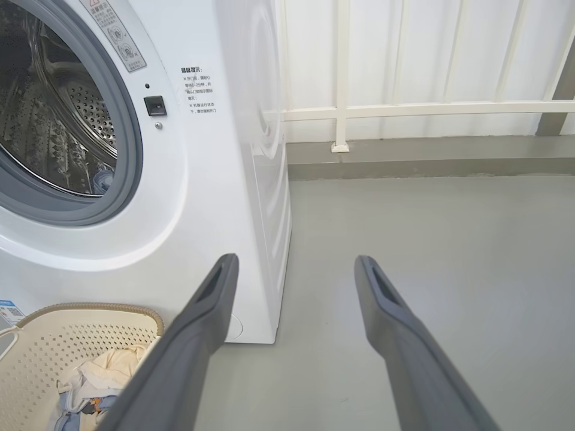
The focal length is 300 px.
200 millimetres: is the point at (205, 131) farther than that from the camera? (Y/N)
Y
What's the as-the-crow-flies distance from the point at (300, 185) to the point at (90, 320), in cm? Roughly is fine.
I'd say 79 centimetres.
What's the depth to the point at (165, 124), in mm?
339 millimetres, roughly.
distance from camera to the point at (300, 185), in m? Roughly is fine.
Close to 1.13 metres.
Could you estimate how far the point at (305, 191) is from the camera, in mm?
The camera is 1092 millimetres from the point at (305, 191).
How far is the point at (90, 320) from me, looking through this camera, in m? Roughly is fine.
The depth is 0.53 metres.
